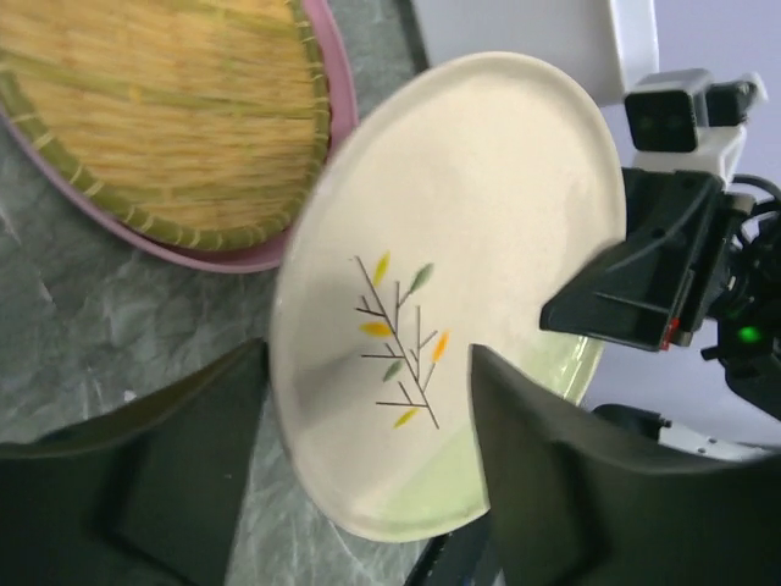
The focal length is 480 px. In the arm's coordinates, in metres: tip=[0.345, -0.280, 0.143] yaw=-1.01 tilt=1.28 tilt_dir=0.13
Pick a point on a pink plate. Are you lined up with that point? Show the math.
Pink plate: pixel (264, 256)
Spot straight below the gripper: (321, 354)
Gap right in the picture ≈ 0.036 m (as if seen from straight overhead; perspective puts the point's pixel left of the landing spot)
Gap up in the picture ≈ 0.053 m
Picture right, in the arm's axes = (cos(yaw), sin(yaw)) = (cos(-1.01), sin(-1.01)) = (0.532, -0.847)
Picture up, in the arm's axes = (-sin(yaw), cos(yaw)) = (0.847, 0.532)
Move = gap right · picture right + gap up · picture up = 0.036 · (0.532, -0.847) + 0.053 · (0.847, 0.532) = (0.064, -0.002) m
Target = tip + move = (0.345, -0.280) + (0.064, -0.002) = (0.409, -0.282) m
Distance to move = √(0.064² + (-0.002)²) = 0.064 m
Lined up (within 0.02 m)? 0.064 ≥ 0.02, so no
